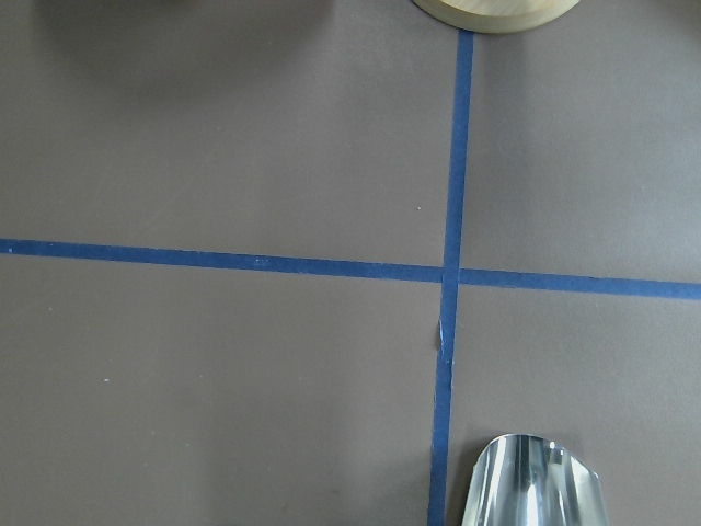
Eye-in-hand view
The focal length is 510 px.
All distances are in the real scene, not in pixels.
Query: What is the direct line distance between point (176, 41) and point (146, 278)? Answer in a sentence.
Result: The segment joining point (176, 41) and point (146, 278) has a length of 16 centimetres.
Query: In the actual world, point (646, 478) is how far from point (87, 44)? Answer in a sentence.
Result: A straight line from point (646, 478) to point (87, 44) would be 45 centimetres long.
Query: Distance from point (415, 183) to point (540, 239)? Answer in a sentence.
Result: Taking depth into account, point (540, 239) and point (415, 183) are 8 centimetres apart.
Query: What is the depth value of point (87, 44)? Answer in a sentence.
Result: From the viewpoint of this photo, point (87, 44) is 34 centimetres away.
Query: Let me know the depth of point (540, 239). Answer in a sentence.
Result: Along the camera's viewing axis, point (540, 239) is 32 centimetres out.
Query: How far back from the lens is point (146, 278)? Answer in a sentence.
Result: In this image, the depth of point (146, 278) is roughly 33 centimetres.
